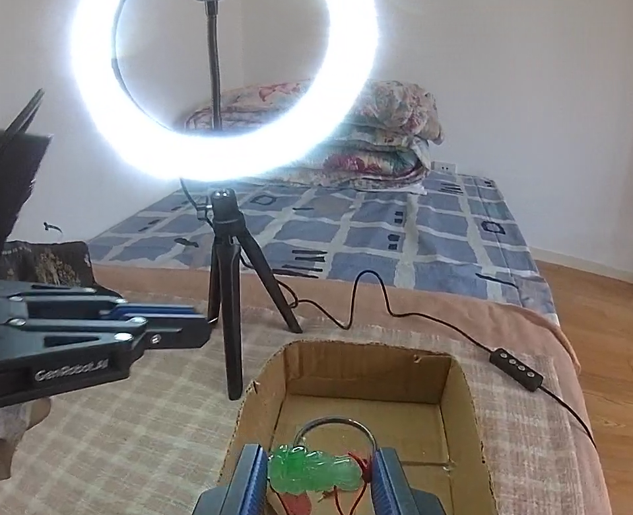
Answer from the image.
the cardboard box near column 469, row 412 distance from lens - 288 millimeters
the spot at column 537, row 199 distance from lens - 1484 millimeters
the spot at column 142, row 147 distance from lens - 346 millimeters
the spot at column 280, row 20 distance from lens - 1432 millimeters
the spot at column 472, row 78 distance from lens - 1385 millimeters
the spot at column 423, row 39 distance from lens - 1374 millimeters
